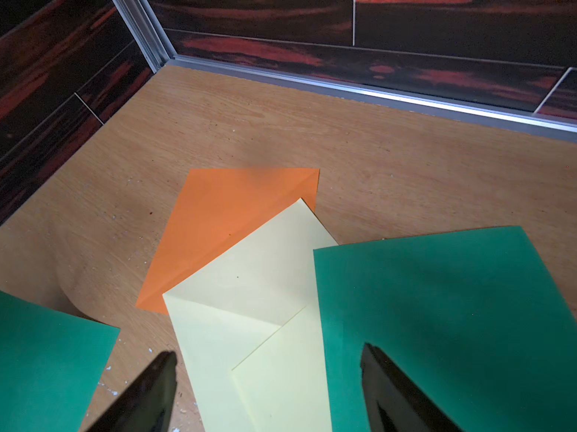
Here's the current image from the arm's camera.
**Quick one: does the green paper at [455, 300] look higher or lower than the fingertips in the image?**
Higher

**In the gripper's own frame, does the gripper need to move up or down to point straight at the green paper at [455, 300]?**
down

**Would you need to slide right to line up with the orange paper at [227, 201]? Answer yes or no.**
No

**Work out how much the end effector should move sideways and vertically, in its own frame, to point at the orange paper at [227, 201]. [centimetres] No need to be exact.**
5 left, then 4 down

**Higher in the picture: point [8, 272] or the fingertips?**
Point [8, 272]

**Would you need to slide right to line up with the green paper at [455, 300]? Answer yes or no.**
Yes

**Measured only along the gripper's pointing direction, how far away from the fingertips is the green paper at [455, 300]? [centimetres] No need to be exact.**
10

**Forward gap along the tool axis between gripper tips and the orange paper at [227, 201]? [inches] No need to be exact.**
9

